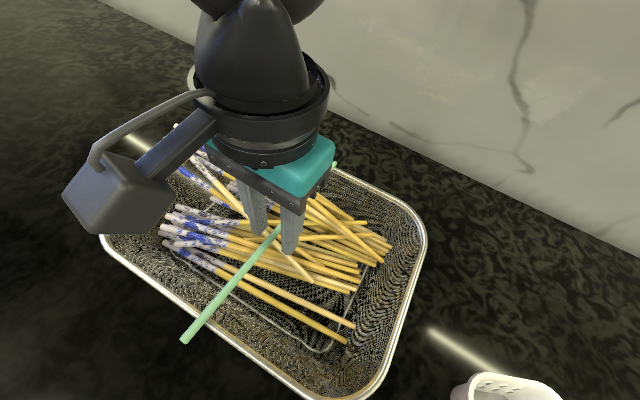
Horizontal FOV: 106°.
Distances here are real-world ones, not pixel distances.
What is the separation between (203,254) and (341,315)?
0.634 ft

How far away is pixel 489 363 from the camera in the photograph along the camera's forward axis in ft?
0.98

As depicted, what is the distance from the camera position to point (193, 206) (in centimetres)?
37.5

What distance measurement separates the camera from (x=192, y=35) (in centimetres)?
62.9

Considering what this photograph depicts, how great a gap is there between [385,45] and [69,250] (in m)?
0.55

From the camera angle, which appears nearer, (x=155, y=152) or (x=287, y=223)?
(x=155, y=152)

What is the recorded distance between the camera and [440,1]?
0.33m

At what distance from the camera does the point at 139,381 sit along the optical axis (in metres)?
0.25

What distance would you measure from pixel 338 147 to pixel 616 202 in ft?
1.49

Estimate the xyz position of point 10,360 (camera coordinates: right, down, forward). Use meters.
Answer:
(-0.316, 0.164, 0.249)

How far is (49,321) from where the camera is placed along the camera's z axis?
272 millimetres

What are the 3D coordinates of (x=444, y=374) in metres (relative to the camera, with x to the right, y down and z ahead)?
(0.146, 0.205, 0.286)

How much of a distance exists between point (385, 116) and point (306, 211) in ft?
0.94

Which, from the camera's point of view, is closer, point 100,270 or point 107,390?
point 107,390

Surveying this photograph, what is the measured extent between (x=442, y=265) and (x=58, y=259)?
0.52 m

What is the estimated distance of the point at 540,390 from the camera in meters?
0.24

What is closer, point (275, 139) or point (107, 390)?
point (275, 139)

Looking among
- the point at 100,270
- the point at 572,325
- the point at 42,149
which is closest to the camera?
the point at 100,270

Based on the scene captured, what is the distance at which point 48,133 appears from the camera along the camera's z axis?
0.42 m

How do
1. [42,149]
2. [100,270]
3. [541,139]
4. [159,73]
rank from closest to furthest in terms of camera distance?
1. [100,270]
2. [541,139]
3. [42,149]
4. [159,73]

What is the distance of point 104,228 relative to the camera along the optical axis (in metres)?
0.09

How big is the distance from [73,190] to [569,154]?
0.55m

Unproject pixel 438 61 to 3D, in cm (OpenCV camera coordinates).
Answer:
(18.6, -21.7, 38.2)
